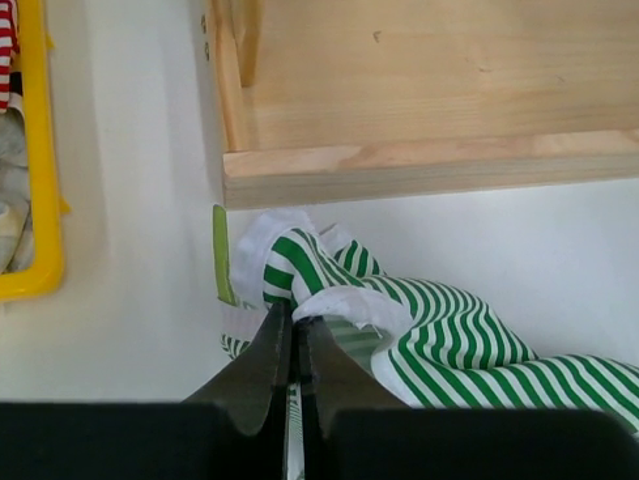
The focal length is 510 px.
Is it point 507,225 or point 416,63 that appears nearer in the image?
point 507,225

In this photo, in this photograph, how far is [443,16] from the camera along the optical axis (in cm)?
43.3

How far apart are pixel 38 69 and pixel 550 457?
12.99 inches

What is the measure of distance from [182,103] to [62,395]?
21.0 cm

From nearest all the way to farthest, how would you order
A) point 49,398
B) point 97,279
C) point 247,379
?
point 247,379 → point 49,398 → point 97,279

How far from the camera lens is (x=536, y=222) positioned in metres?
0.388

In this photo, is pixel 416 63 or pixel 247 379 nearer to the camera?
pixel 247 379

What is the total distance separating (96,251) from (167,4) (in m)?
0.205

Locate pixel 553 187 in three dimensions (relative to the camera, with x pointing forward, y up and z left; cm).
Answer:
(40.2, 4.1, -18.3)

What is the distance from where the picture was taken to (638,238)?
40.1 cm

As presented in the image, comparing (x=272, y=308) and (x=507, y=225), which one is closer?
(x=272, y=308)

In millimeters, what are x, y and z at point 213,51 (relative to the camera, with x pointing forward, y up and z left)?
(328, 121, 68)

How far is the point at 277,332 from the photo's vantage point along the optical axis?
0.378ft

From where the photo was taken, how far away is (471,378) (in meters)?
0.290

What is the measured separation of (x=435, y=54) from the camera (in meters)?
0.418

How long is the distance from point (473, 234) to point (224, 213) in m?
0.180

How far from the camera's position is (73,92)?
35.4 cm

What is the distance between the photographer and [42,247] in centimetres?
25.4

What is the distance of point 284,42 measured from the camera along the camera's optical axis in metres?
0.394

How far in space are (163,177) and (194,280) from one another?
0.076 metres

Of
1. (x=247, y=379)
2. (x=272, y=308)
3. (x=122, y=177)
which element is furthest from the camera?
(x=122, y=177)

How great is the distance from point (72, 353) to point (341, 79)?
269 mm

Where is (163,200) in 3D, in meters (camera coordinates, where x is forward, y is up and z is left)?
(0.340, 0.026, 0.104)
